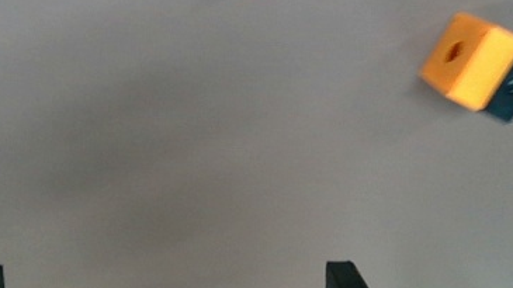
the move, not forward, that aims the claw at the orange block at (x=474, y=55)?
A: 25.1 cm right, 4.1 cm down B: 25.1 cm left, 4.1 cm down C: 25.1 cm left, 4.1 cm up D: 25.1 cm right, 4.1 cm up

D

How much does the wrist need to advance for the fingertips to be even with the orange block at (x=474, y=55)?
A: 31.2 cm B: 52.0 cm C: 86.7 cm D: 18.7 cm

A

